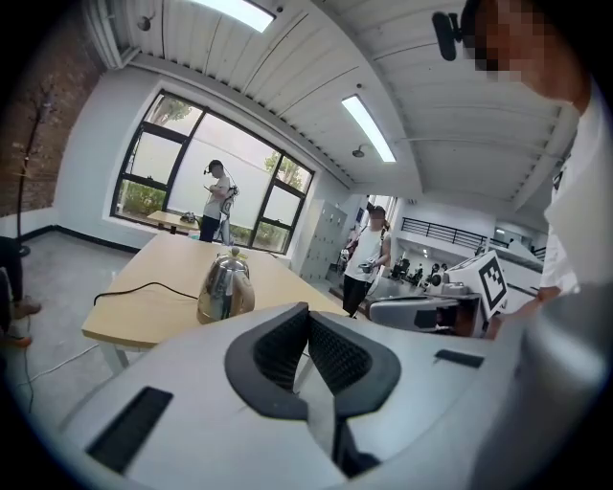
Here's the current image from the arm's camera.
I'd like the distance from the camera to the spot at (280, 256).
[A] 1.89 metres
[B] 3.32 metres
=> B
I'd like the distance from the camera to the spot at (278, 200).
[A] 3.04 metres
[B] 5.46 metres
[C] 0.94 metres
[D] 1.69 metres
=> A
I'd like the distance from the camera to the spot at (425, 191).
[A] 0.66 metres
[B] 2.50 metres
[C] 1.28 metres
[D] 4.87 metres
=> B
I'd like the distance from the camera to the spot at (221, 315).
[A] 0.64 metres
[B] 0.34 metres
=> B
